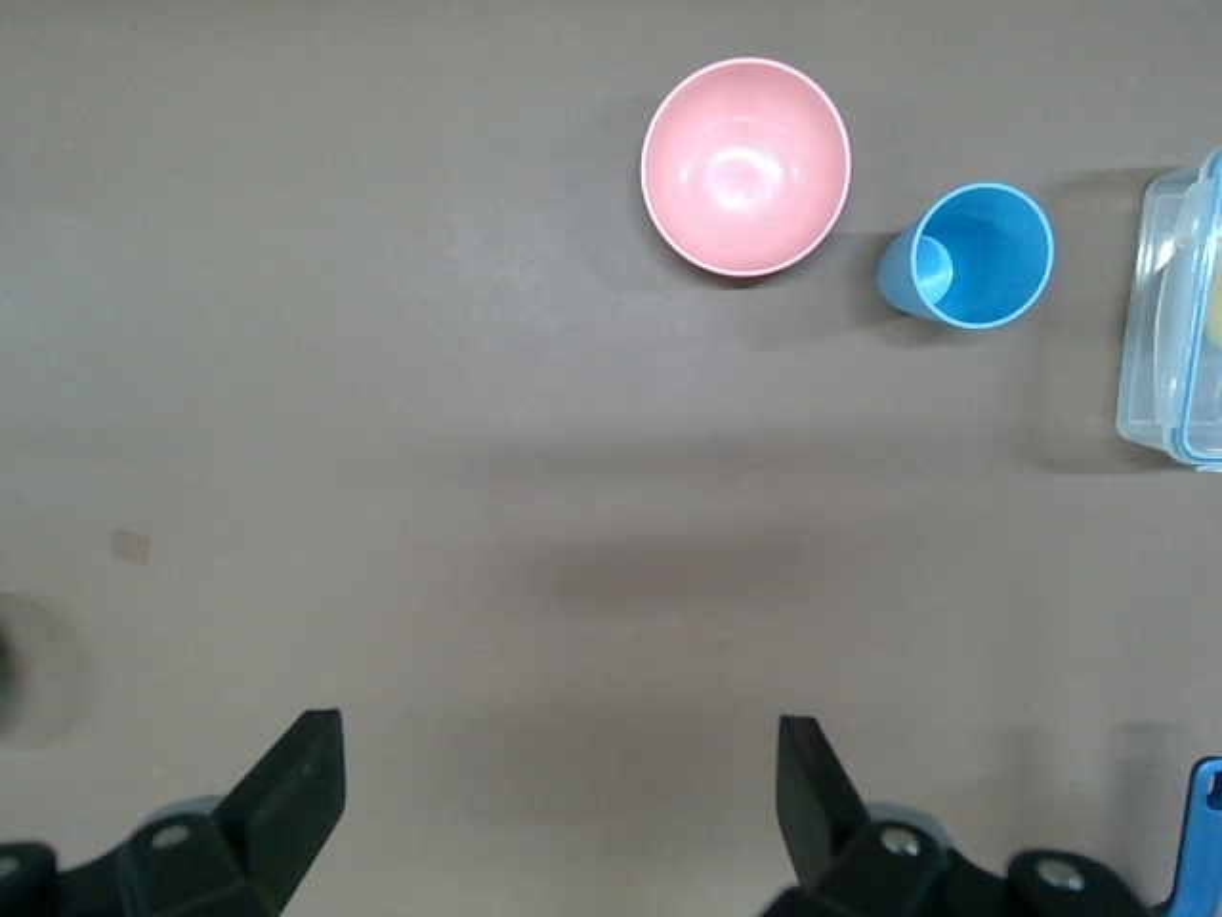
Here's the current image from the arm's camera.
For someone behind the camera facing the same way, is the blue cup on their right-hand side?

Yes

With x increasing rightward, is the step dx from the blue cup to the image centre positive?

No

